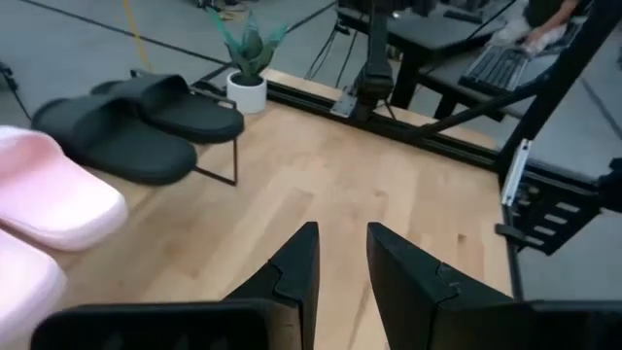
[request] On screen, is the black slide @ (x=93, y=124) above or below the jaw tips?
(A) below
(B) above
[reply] B
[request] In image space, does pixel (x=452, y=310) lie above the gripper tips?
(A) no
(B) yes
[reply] A
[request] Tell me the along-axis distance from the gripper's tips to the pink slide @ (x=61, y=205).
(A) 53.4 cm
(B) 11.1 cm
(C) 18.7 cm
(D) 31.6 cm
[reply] C
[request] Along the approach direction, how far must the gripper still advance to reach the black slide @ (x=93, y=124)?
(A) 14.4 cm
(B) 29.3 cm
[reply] B
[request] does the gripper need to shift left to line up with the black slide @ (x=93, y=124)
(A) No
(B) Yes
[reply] B
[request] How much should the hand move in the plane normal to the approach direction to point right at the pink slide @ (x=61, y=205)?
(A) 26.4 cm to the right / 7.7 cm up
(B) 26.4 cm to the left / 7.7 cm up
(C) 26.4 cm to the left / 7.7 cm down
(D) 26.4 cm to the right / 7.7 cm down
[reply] C
